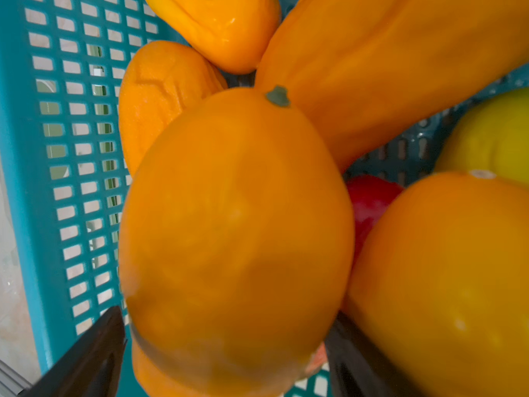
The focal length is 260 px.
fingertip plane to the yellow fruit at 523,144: 1.9 centimeters
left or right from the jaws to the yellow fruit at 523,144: right
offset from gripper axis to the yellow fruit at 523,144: 9.7 centimeters to the right / 5.9 centimeters up
